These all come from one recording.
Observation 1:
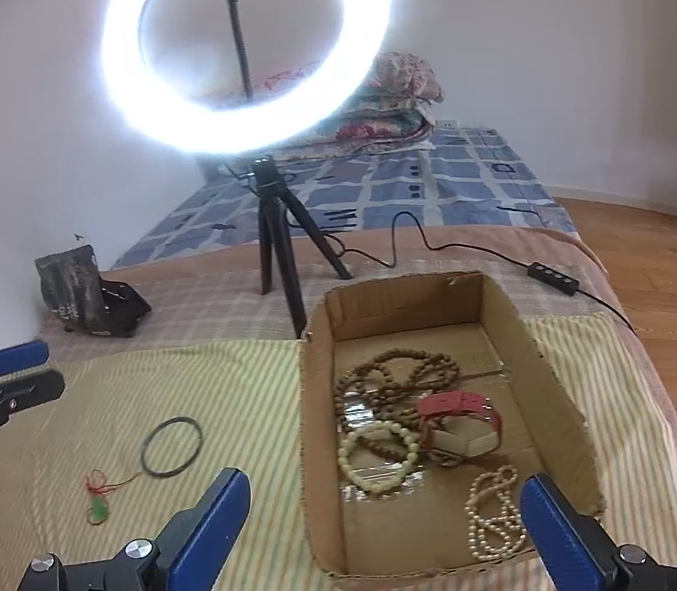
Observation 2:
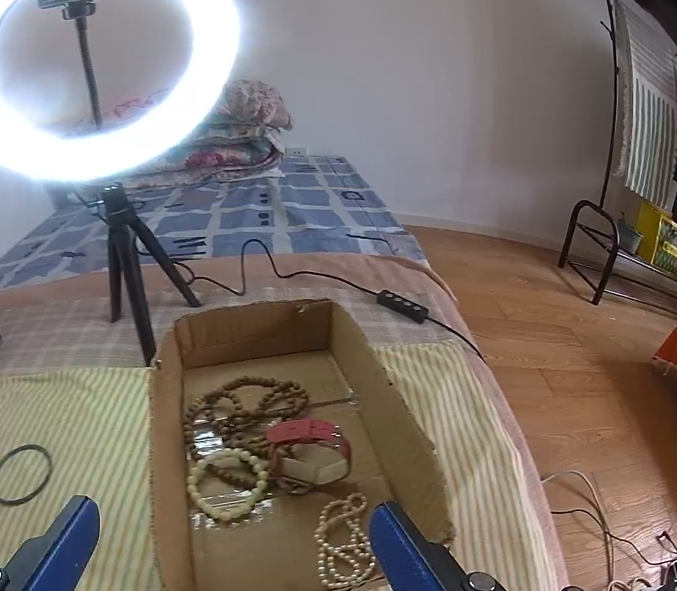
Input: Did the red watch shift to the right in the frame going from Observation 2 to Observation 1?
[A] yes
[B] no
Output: [A] yes
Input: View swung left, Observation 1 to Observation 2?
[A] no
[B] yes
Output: [A] no
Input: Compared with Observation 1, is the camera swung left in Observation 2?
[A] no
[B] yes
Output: [A] no
